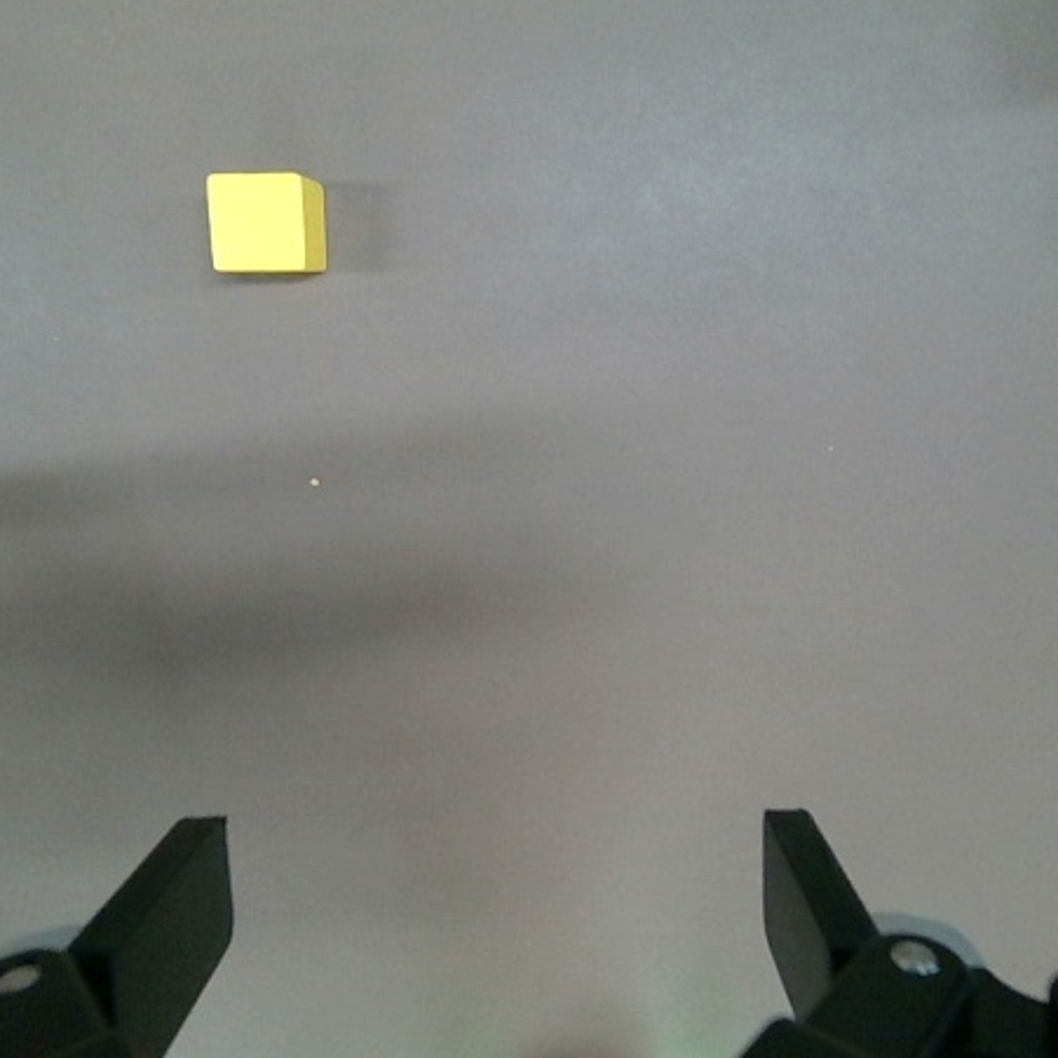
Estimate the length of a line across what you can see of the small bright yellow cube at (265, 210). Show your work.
Real size ≈ 4.9 cm
Endpoints: (264, 172), (268, 270)
Apparent size = √((268 − 264)² + (270 − 172)²) = 98 px
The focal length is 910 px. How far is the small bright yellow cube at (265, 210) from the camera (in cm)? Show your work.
Distance from the camera = focal length × real size ÷ apparent size = 910 × 4.9 ÷ 98 = 45.5 cm
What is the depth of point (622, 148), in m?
0.508
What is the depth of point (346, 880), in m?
0.610
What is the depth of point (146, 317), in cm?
53.0
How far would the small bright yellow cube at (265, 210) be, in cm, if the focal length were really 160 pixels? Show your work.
Distance from the camera = focal length × real size ÷ apparent size = 160 × 4.9 ÷ 98 = 8.0 cm
